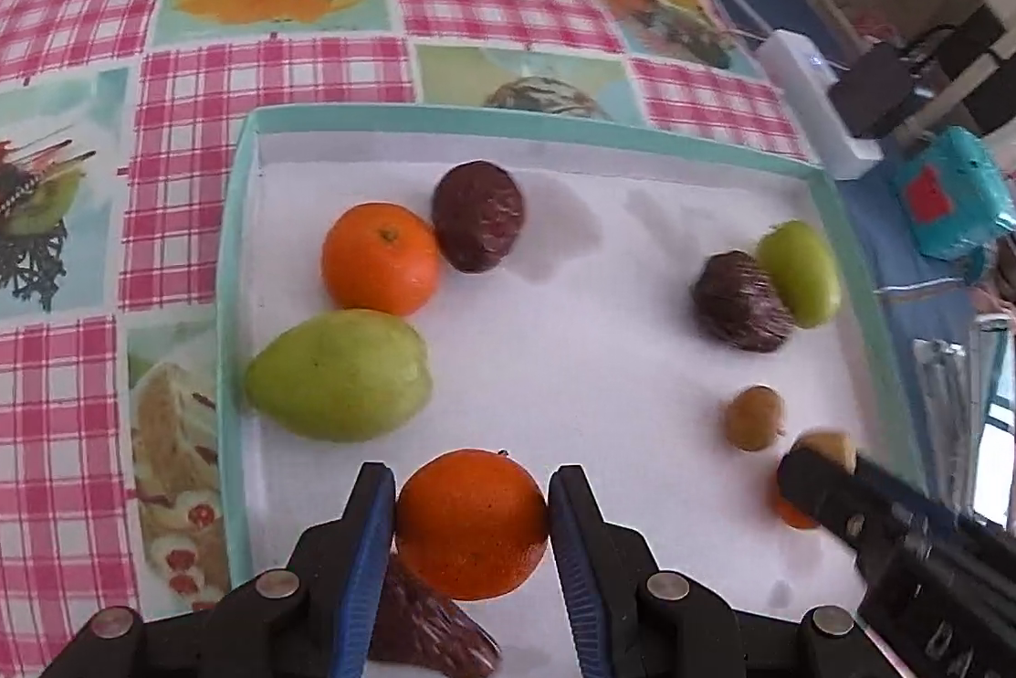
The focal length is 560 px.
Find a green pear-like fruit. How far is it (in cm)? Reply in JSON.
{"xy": [340, 376], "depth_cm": 14.2}
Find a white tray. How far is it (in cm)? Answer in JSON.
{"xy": [639, 173], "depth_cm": 23.9}
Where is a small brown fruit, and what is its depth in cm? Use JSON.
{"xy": [753, 417], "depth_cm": 19.1}
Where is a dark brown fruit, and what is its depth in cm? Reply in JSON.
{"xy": [429, 634], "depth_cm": 13.1}
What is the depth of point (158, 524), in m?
0.147
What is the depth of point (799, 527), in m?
0.187
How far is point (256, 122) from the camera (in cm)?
17.5
